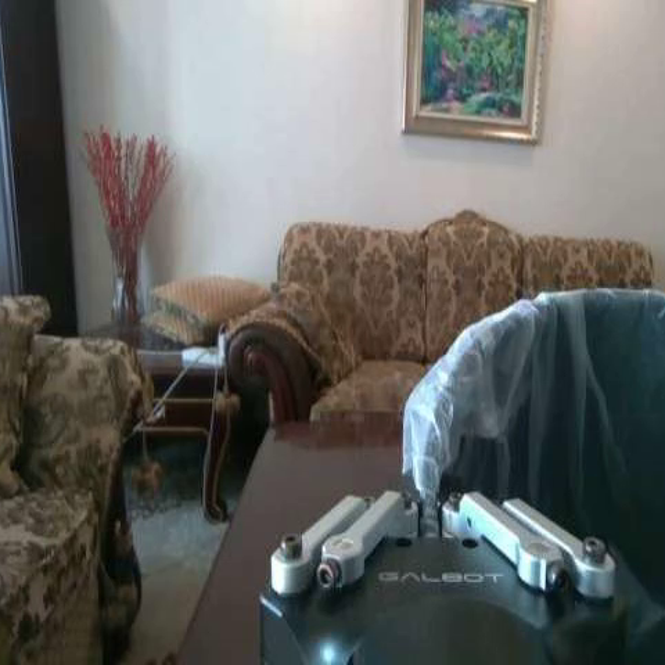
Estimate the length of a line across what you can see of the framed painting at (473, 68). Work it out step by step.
Actual size ≈ 78.9 cm
Edges: (406, 66), (541, 71)
Size in the image = sqrt((541 - 406)^2 + (71 - 66)^2) = 135 px
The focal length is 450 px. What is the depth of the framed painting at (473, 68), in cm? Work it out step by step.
Depth = focal length * actual size / size in the image = 450 * 78.9 / 135 = 263.0 cm
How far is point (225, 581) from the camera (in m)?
0.703
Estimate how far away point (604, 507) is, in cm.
32.2
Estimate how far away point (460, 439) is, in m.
0.286
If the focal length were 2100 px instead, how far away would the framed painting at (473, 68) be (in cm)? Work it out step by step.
Depth = focal length * actual size / size in the image = 2100 * 78.9 / 135 = 1227.3 cm
